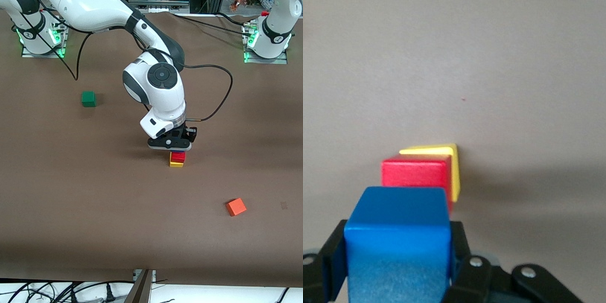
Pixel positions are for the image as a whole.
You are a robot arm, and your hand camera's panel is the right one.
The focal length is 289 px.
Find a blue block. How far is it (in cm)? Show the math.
Position in the image: (398, 240)
Edge pixels: (346, 248), (450, 248)
Apparent size = 450 − 346 = 104 px
Actual size ≈ 4.8 cm
Depth = focal length × actual size ÷ apparent size = 289 × 4.8 ÷ 104 = 13.3 cm
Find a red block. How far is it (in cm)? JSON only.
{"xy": [413, 173], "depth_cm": 20.8}
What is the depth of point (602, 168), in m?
0.280
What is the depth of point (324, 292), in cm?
9.3
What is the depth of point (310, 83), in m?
0.330
